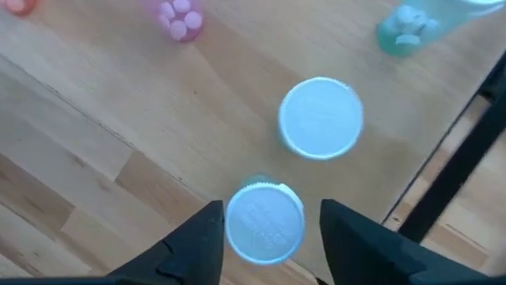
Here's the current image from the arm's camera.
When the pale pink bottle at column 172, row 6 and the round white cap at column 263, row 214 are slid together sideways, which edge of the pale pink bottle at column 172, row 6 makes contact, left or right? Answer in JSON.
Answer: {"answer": "right"}
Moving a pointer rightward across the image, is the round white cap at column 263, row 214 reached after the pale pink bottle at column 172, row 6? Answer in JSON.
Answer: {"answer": "yes"}
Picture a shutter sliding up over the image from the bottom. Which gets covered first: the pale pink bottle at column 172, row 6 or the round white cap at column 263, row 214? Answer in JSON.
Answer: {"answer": "the round white cap"}
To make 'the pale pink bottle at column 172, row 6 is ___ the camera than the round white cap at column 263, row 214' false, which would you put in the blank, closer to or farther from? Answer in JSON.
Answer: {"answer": "closer to"}
